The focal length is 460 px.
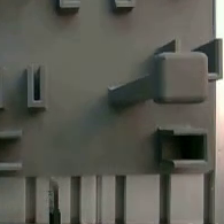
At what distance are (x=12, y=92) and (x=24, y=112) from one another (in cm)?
2.0

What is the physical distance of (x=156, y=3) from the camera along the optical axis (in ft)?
1.361

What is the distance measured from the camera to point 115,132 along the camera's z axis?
1.323 ft

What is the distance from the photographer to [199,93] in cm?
27.3

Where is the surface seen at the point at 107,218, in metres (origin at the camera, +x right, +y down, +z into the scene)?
(-0.004, 0.094, 0.402)

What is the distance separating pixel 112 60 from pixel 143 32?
3.6 cm

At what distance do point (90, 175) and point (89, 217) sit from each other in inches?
1.48

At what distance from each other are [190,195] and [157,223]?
0.037m

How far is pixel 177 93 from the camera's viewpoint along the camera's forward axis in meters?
0.270

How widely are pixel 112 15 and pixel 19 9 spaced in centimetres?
7.9

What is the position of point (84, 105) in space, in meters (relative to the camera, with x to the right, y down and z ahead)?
(-0.024, -0.006, 0.399)

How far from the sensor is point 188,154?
388 millimetres

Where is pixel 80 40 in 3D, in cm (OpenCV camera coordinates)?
(-2.7, -6.1, 40.0)

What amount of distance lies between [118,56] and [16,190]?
146mm

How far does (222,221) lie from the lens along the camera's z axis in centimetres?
42.1

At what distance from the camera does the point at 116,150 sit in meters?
0.403

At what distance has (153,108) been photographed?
0.411 metres

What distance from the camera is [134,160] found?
406 millimetres
